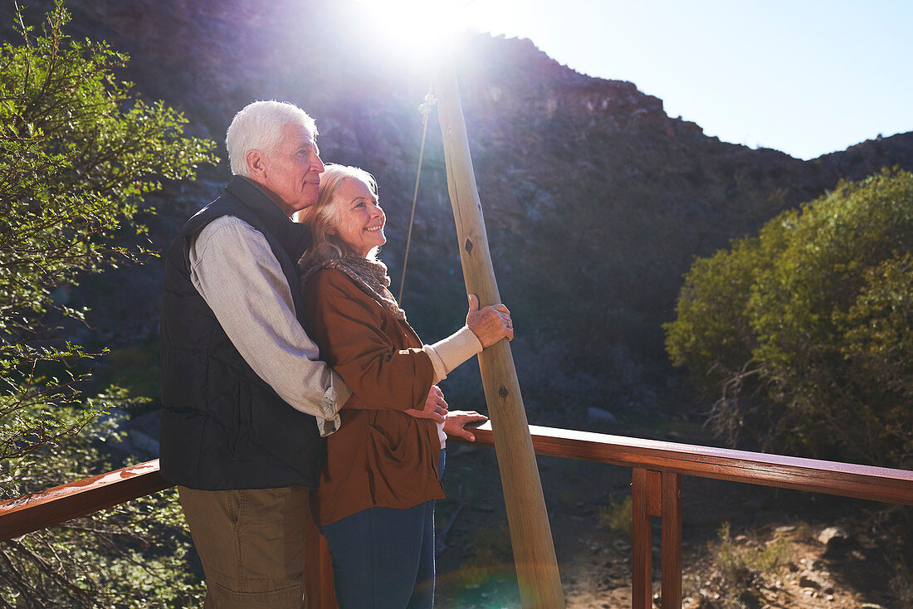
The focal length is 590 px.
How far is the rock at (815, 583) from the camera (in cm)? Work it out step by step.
Endpoints: (798, 579), (832, 586)
Physical span ≈ 38.1 cm
Span in the image = √((832 − 798)² + (586 − 579)²) = 35 px
Distance from the camera = focal length × physical span ÷ span in the image = 590 × 38.1 ÷ 35 = 642.3 cm
